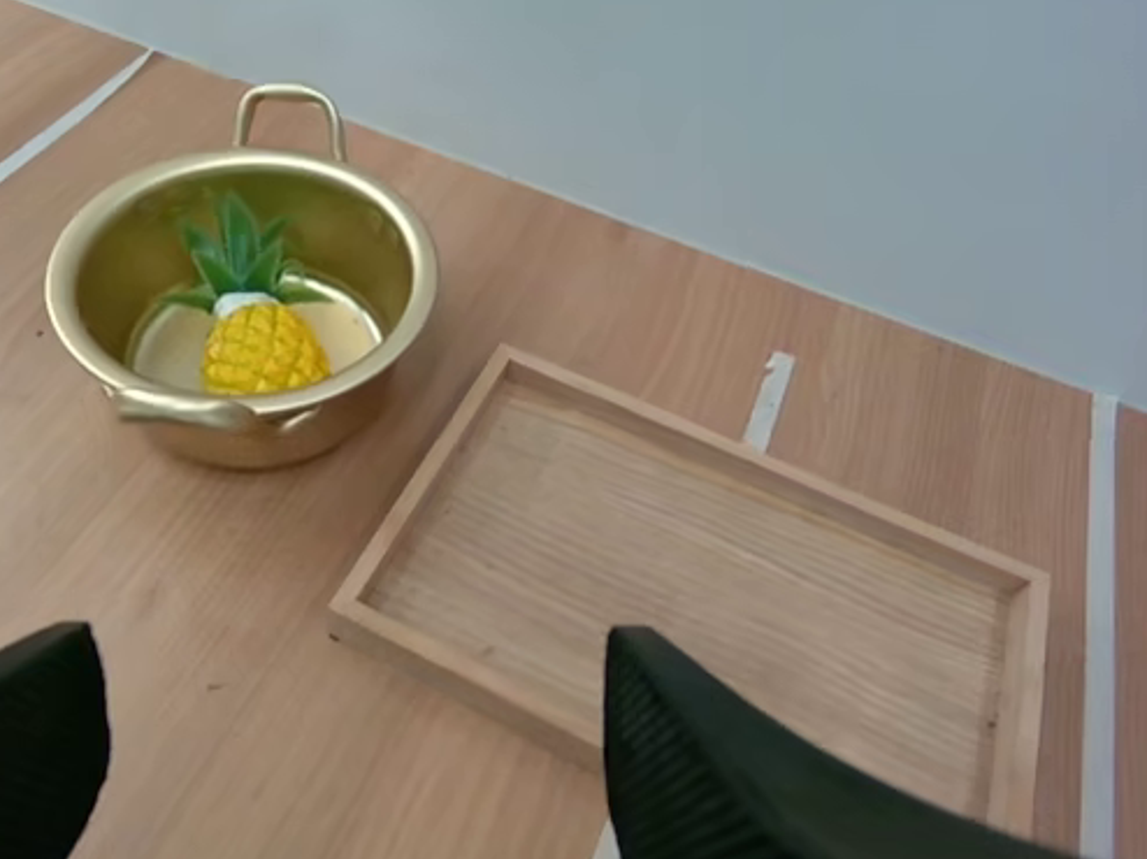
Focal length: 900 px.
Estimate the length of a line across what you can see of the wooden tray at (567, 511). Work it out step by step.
Physical size ≈ 25.9 cm
Opposite edges: (405, 494), (1034, 760)
Apparent size = √((1034 - 405)² + (760 - 494)²) = 683 px
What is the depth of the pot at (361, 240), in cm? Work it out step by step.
Physical size ≈ 15.9 cm
Opposite edges: (155, 166), (351, 431)
Apparent size = √((351 - 155)² + (431 - 166)²) = 330 px
Depth = focal length · physical size / apparent size = 900 · 15.9 / 330 = 43.4 cm
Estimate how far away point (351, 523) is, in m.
0.40
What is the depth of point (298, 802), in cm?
32.4
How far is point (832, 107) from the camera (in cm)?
43.5
